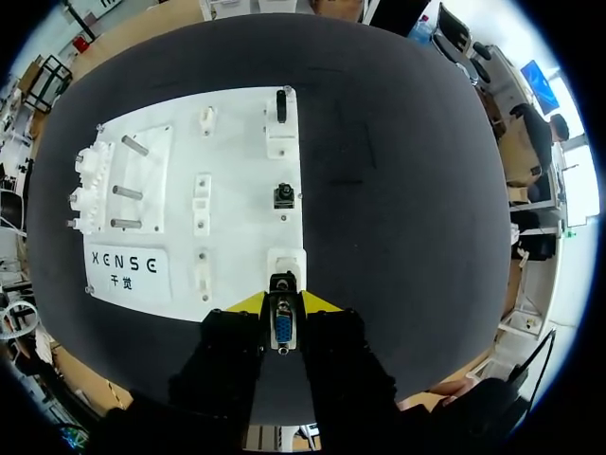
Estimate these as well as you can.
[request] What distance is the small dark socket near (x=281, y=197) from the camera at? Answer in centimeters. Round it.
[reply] 16 cm
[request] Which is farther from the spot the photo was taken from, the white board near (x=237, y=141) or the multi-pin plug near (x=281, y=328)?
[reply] The white board
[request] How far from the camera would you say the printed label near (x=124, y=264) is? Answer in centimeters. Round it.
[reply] 16 cm
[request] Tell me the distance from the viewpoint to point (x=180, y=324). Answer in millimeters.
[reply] 174 mm
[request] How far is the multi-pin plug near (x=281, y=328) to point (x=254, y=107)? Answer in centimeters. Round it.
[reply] 20 cm
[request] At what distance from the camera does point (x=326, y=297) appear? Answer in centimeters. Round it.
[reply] 19 cm
